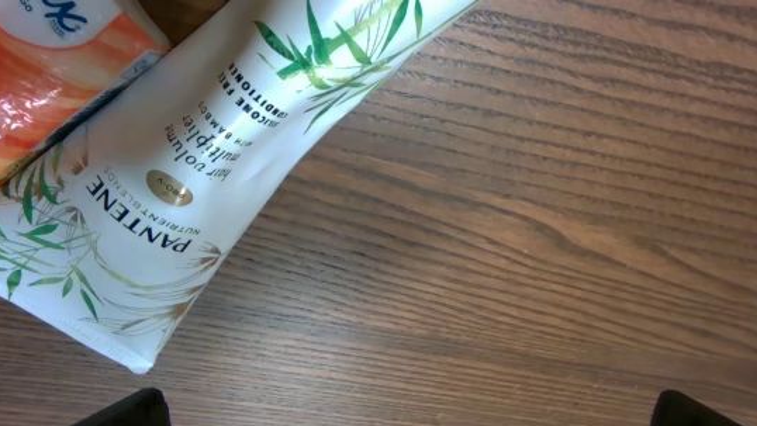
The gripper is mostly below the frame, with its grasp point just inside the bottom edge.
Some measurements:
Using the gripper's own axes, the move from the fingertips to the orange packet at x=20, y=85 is 97 millimeters to the left, 60 millimeters up and 52 millimeters forward.
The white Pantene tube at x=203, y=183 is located 81 millimeters from the end effector's fingertips.
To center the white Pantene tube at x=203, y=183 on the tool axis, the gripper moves 54 millimeters to the left and 35 millimeters up.
